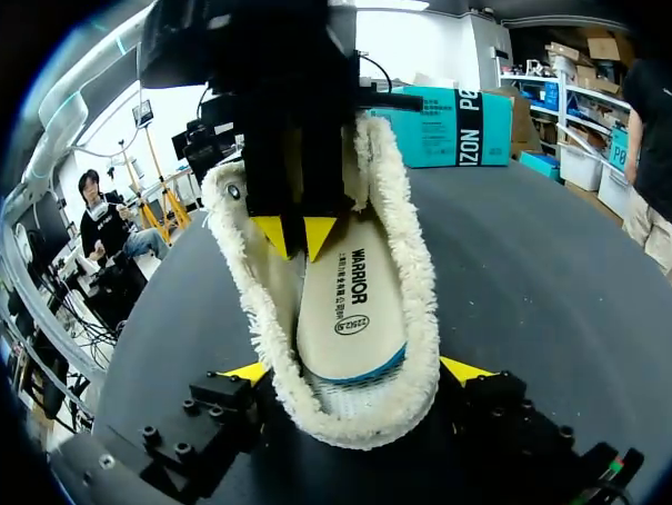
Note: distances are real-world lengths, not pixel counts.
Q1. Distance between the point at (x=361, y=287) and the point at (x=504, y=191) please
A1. 28.8 centimeters.

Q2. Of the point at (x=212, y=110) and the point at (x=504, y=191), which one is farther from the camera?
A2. The point at (x=504, y=191).

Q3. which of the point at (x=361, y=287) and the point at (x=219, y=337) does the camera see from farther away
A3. The point at (x=219, y=337).

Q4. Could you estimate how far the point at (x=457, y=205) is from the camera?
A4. 24.2 centimeters.

